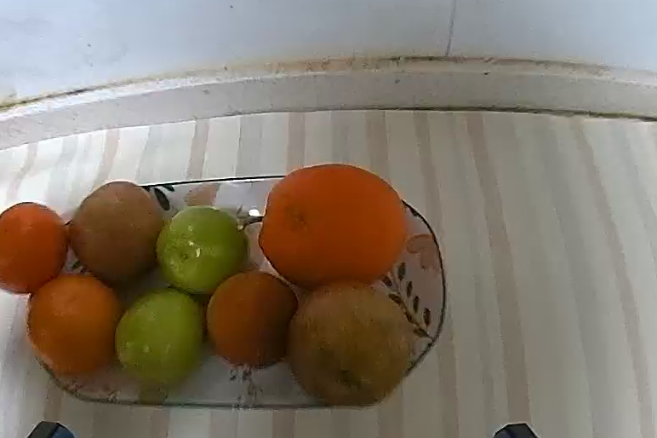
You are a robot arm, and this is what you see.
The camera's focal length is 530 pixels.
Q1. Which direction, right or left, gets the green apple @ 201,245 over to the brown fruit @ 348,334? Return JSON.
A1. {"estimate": "right"}

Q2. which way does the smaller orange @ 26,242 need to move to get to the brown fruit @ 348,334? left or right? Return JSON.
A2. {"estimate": "right"}

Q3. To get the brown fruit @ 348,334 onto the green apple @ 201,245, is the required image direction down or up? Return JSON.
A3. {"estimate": "up"}

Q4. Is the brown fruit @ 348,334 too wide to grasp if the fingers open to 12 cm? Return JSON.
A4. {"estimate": false}

